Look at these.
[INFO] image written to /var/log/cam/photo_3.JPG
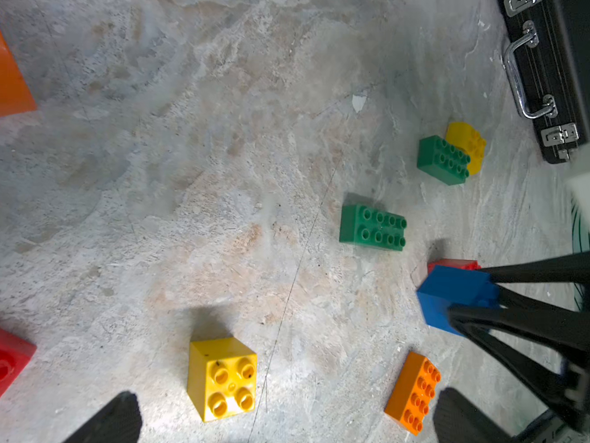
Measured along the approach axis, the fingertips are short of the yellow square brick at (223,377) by 0.054m.
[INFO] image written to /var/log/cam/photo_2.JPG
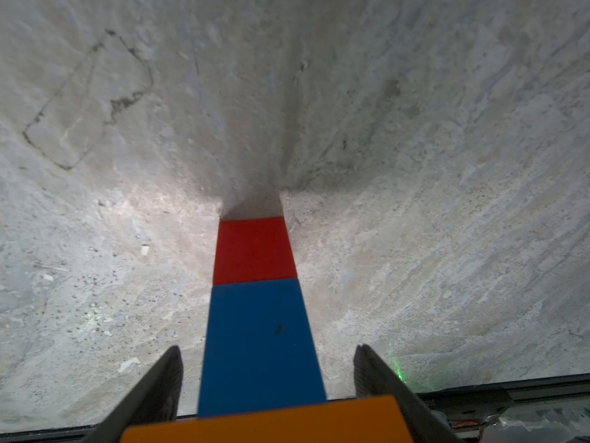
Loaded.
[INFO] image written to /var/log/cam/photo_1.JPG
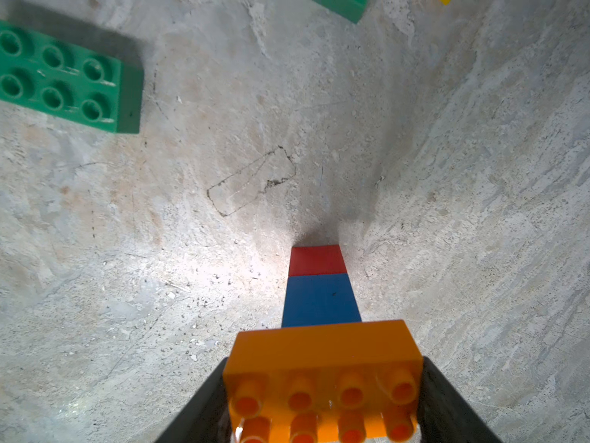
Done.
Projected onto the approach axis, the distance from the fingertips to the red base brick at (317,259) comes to 0.067m.
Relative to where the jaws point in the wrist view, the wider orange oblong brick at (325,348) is 0.016m up.
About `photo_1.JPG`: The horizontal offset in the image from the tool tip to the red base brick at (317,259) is 0.003m to the left.
